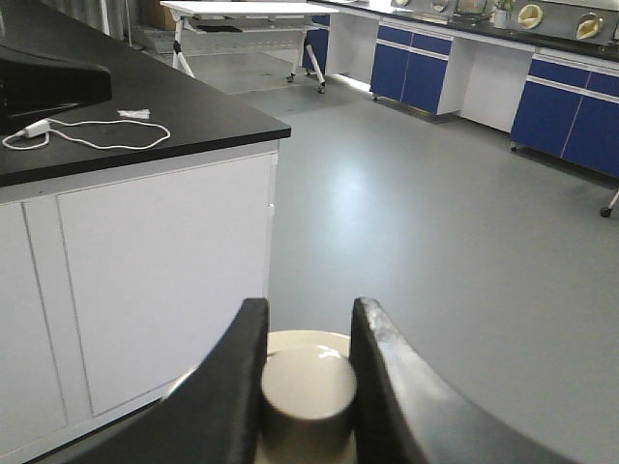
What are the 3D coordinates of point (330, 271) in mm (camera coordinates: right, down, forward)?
(97, 232, 2008)

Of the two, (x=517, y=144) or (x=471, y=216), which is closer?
(x=471, y=216)

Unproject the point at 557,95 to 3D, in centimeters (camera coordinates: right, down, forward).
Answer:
(164.1, -79.2, 316.5)

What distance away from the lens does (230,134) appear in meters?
1.103

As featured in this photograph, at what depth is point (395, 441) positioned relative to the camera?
71 millimetres

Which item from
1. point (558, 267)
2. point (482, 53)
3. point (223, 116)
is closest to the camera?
point (223, 116)

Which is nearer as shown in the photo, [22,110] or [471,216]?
[22,110]

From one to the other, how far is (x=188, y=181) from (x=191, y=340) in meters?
0.480

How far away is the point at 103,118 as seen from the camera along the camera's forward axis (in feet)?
3.688

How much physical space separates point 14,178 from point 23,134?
0.173 metres

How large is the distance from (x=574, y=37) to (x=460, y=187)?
1295 millimetres

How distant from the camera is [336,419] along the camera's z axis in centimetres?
9.0

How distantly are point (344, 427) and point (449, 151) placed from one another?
3555mm

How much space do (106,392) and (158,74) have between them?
3.143 feet

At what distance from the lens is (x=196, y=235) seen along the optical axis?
1151 mm

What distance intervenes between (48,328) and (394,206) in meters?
1.901

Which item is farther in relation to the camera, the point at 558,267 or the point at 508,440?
the point at 558,267

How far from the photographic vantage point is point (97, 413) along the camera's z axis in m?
1.216

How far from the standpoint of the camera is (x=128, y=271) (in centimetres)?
107.9

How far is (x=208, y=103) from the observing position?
130.9 cm

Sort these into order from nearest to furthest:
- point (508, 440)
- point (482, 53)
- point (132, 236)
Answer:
point (508, 440)
point (132, 236)
point (482, 53)

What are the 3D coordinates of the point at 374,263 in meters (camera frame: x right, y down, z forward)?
(0.295, 0.207, 2.087)

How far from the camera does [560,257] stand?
2.260m
